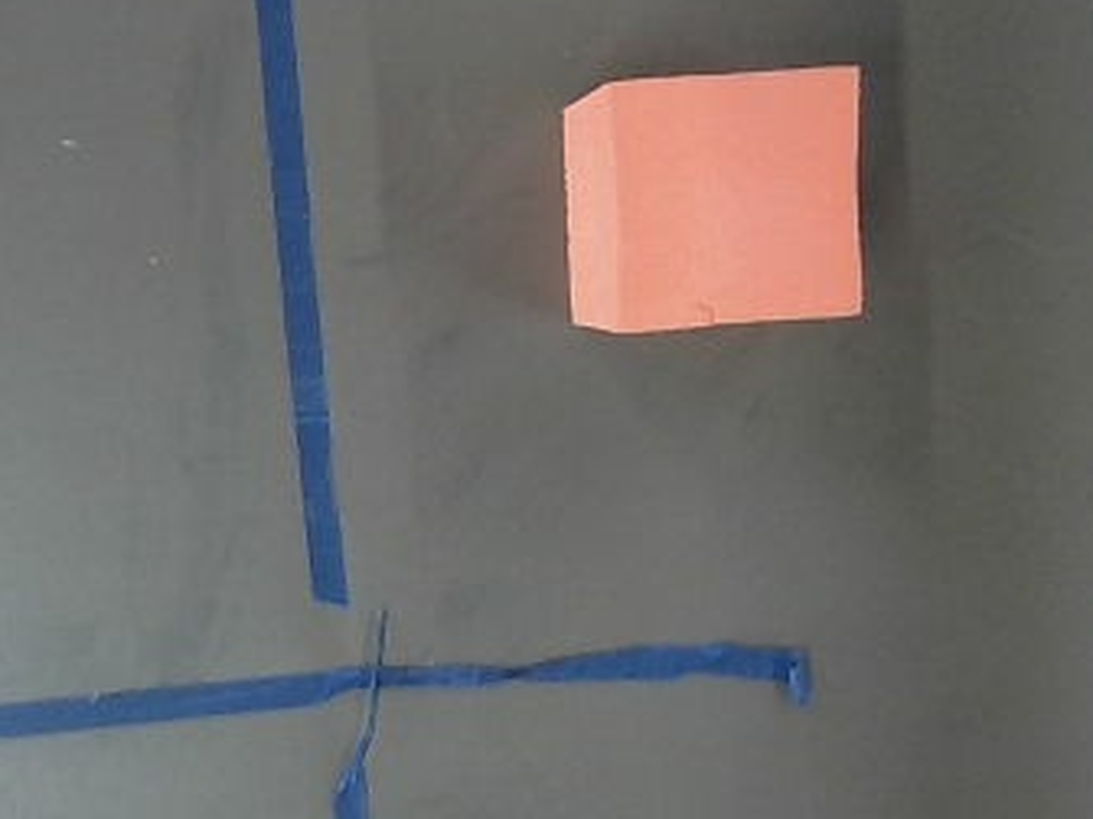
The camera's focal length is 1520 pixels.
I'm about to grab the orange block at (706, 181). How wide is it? It measures about 7.3 centimeters.
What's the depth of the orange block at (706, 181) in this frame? The camera is 36.1 centimeters from the orange block at (706, 181).
